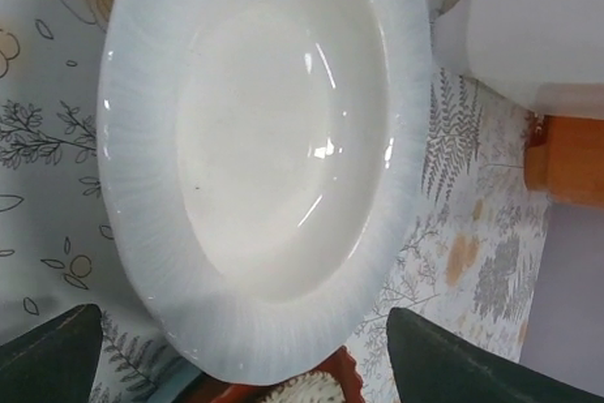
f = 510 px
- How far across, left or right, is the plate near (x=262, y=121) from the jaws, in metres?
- right by 0.006 m
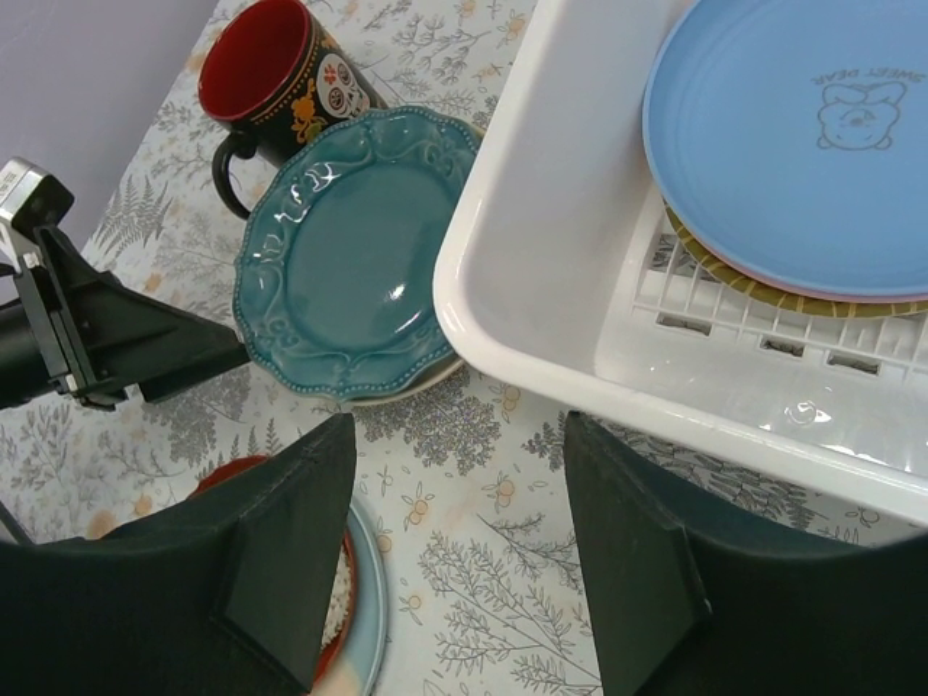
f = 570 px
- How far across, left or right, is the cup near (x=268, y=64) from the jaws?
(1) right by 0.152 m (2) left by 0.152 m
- 2
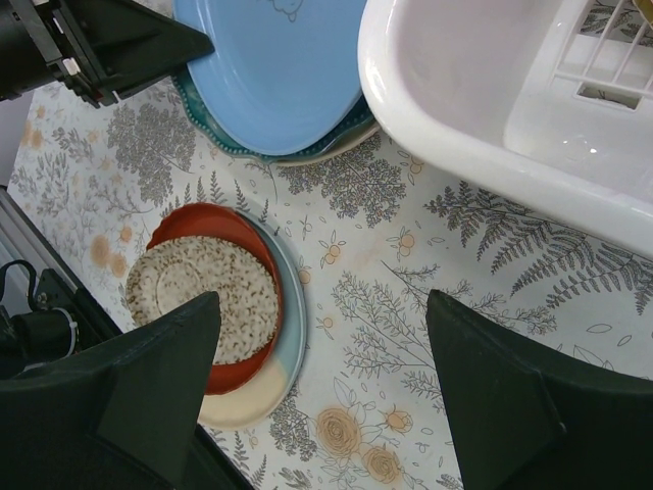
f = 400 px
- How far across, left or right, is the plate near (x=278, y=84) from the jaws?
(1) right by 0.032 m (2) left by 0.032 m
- 2
